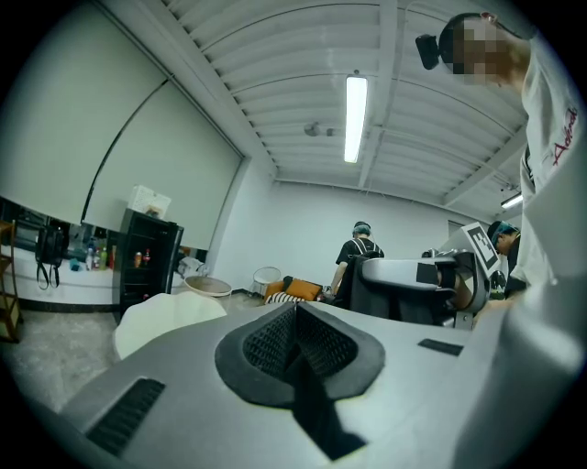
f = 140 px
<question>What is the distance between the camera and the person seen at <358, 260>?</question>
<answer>0.16 meters</answer>
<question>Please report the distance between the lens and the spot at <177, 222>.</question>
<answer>1.47 meters</answer>
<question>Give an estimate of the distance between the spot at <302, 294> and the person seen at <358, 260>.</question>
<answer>2.33 meters</answer>
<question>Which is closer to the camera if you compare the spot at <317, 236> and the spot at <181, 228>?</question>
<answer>the spot at <181, 228></answer>
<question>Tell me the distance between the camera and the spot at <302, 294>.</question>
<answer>2.25 meters</answer>
